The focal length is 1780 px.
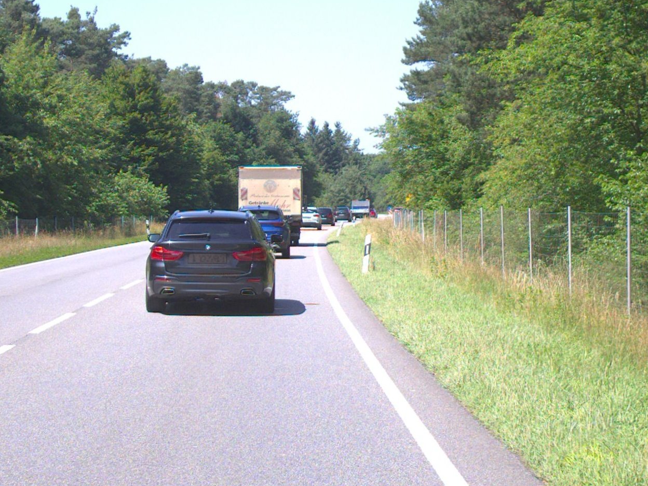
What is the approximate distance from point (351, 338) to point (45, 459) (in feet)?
33.1

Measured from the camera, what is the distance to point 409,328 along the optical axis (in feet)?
71.7

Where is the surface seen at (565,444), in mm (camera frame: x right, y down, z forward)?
(1455, 1209, 10781)

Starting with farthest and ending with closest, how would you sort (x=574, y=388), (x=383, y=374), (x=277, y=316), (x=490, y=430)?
1. (x=277, y=316)
2. (x=383, y=374)
3. (x=574, y=388)
4. (x=490, y=430)

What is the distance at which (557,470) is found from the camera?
10089 millimetres

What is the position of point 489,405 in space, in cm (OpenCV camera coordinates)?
(125, 122, 1340)

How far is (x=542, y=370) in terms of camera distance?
51.5 ft

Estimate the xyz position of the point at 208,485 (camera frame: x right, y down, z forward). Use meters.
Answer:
(-0.63, 1.31, 9.69)

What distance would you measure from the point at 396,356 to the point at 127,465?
8045 mm

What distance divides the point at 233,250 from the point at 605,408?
12307 mm

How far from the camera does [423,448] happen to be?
11219 millimetres

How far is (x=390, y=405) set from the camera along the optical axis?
13.7m

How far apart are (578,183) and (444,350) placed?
86.4ft

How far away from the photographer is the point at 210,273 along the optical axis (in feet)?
79.9

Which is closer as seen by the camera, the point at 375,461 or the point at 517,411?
the point at 375,461

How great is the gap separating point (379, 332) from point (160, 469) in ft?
37.5

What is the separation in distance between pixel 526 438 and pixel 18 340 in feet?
31.3

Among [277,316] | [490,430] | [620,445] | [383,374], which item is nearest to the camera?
[620,445]

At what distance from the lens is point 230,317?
80.5 ft

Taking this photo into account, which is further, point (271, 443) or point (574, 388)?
point (574, 388)

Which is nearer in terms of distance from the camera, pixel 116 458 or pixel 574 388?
pixel 116 458

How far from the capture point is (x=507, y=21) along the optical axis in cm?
6602

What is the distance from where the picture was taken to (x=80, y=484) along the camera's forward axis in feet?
32.0
